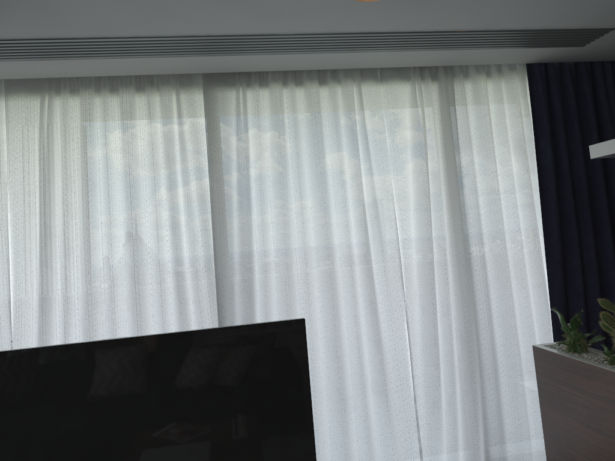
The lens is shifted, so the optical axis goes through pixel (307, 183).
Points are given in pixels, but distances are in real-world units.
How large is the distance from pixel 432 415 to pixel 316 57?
7.17 feet

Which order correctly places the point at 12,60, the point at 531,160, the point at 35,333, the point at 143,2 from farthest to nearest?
the point at 531,160
the point at 35,333
the point at 12,60
the point at 143,2

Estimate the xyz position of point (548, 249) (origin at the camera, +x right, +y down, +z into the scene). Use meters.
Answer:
(1.50, 0.41, 3.31)

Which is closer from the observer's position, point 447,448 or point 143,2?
point 143,2

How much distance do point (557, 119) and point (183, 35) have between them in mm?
2390

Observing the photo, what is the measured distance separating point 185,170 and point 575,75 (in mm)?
2581

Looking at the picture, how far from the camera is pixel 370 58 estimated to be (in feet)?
10.0

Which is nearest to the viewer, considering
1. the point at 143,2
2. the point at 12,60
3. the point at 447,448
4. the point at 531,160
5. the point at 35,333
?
the point at 143,2

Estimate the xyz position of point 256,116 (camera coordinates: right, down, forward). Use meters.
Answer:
(-0.30, -0.40, 3.16)

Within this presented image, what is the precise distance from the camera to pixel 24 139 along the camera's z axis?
9.76 feet

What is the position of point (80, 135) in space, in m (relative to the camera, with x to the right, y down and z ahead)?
(-1.29, -0.27, 3.02)

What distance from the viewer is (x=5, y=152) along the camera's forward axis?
2962 mm

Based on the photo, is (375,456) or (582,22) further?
(375,456)

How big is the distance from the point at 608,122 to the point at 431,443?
2309 millimetres

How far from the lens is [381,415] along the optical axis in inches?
121

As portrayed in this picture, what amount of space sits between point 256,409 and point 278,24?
1.65m

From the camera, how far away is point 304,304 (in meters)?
3.09

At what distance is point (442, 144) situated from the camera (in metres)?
3.38

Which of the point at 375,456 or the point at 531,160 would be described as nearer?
the point at 375,456

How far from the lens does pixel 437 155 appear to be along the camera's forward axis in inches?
131

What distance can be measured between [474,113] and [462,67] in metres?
0.31

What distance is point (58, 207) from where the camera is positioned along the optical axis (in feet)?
9.85

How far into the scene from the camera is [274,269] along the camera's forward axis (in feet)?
10.3
